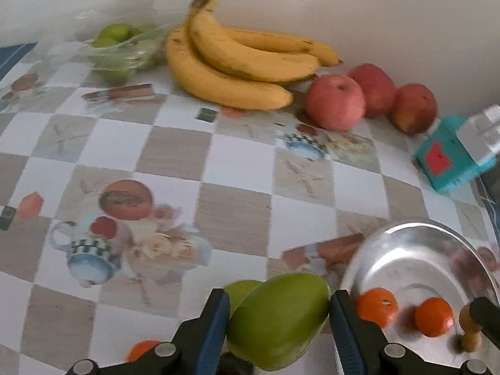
| estimated width of the green fruit seen at (277, 322) | 1.3 inches |
| the orange seen at (375, 305) depth from viewpoint | 8.3 inches |
